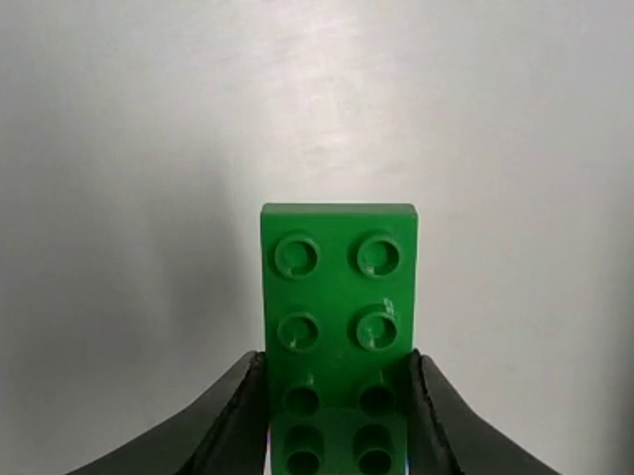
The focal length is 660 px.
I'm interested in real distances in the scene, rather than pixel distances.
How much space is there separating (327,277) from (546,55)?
19.2 centimetres

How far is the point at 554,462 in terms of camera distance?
0.313 meters

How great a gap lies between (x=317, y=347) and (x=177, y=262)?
138 millimetres

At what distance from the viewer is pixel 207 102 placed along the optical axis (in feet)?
0.839

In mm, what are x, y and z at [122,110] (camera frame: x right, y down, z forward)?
(-71, -46, 251)

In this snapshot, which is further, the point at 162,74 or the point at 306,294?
the point at 162,74

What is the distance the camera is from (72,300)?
0.258 metres

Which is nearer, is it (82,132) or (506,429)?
(82,132)

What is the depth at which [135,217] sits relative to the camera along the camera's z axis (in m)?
0.257

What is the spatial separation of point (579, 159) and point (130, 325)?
20.5 centimetres

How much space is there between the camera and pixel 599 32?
0.280 metres

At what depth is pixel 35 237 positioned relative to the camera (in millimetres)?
252

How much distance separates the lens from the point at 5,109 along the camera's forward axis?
0.244 m

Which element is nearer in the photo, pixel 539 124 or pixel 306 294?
pixel 306 294

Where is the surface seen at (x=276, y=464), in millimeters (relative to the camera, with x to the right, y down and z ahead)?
(-9, 51, 144)

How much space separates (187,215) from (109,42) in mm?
68

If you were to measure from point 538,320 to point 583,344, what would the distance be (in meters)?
0.029

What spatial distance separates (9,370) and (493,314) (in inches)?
8.00

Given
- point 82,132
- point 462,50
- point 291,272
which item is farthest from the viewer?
point 462,50

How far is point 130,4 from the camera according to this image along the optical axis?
24.6cm

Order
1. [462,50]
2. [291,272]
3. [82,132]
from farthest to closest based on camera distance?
[462,50], [82,132], [291,272]

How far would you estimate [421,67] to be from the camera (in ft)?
0.881

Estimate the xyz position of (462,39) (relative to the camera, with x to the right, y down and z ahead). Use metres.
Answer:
(0.060, -0.081, 0.270)
